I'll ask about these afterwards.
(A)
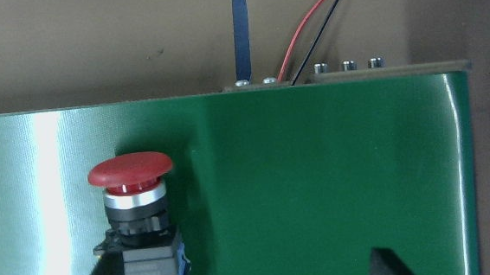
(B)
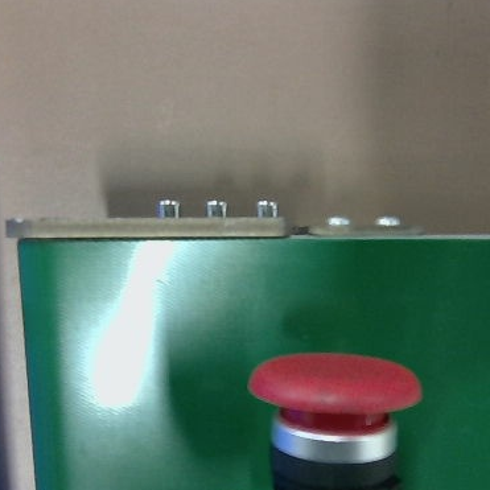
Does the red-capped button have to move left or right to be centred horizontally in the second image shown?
Left.
